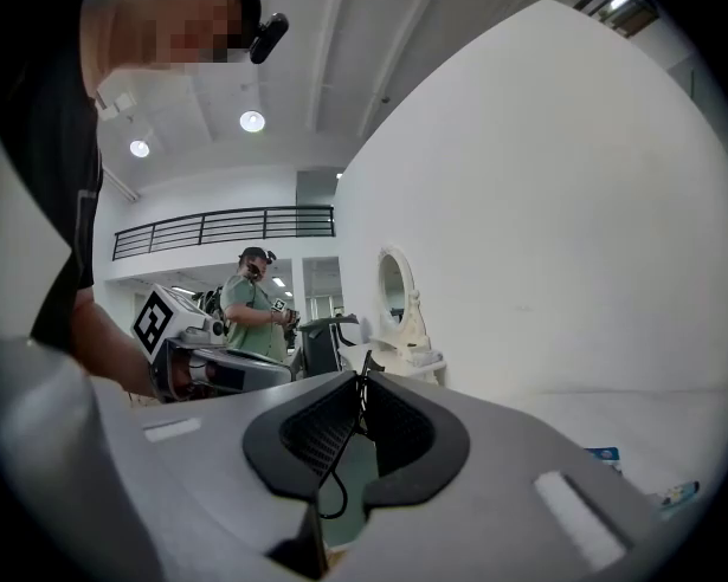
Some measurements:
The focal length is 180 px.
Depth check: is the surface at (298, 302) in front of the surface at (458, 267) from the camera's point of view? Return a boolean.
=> False
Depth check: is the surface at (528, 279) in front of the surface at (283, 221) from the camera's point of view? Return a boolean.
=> True
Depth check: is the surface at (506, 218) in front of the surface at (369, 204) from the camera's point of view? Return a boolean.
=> True
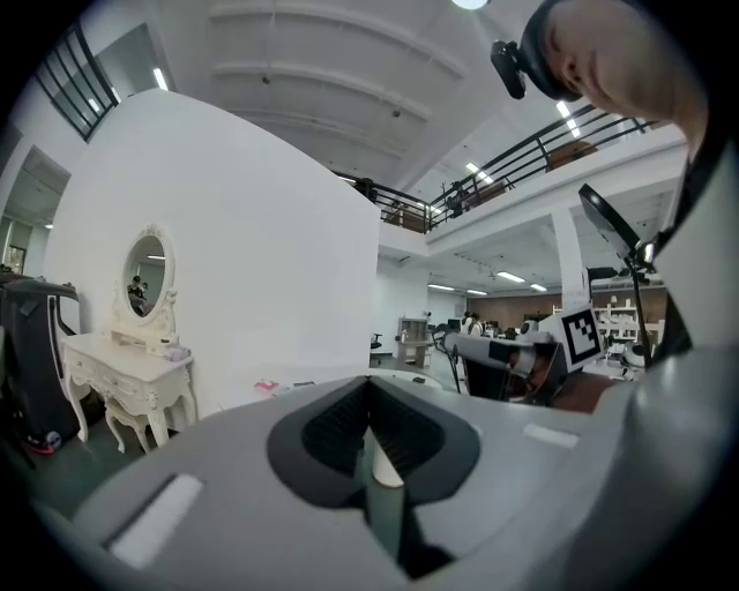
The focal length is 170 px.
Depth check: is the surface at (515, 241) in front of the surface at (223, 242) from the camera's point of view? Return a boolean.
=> False
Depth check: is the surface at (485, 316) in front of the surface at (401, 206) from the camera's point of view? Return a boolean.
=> False
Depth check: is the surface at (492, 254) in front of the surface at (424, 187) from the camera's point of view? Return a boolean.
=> True
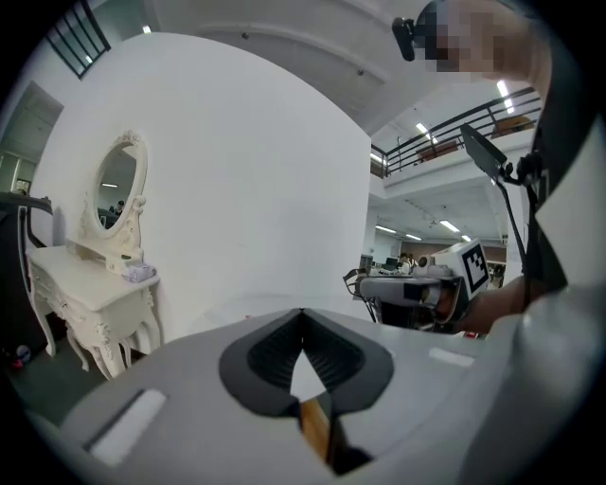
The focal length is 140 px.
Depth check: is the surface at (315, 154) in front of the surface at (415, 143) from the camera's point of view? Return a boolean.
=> True
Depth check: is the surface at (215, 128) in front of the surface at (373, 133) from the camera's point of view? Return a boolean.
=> True
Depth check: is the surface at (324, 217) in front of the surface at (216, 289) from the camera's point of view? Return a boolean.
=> False
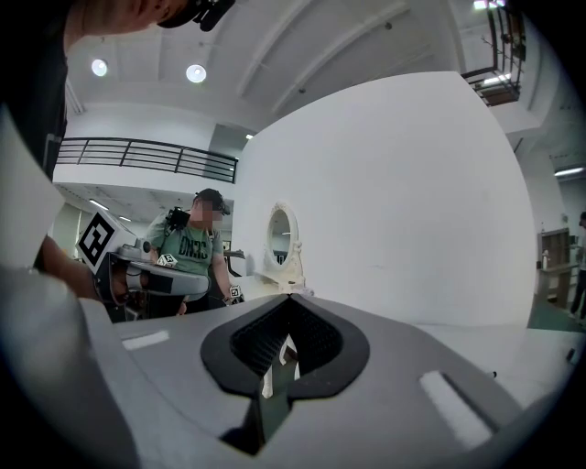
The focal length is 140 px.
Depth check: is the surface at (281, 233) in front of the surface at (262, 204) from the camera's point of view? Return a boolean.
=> True
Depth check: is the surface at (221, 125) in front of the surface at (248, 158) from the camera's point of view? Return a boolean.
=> False
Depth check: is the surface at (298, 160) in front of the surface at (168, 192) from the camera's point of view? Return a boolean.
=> True
